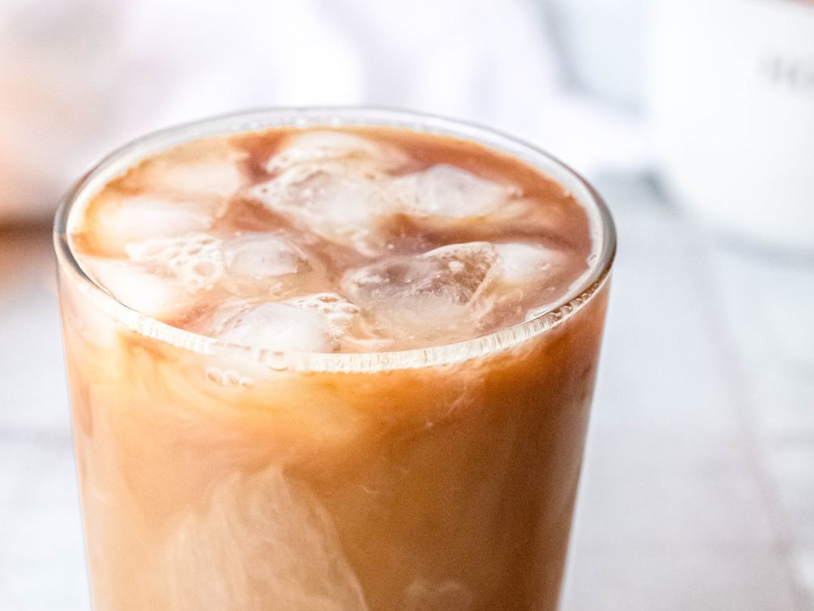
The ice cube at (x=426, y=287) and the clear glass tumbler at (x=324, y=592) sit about 4.9cm from each other.
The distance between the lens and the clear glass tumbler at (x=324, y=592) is 37.6cm.
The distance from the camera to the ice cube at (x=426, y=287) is 37.1cm.
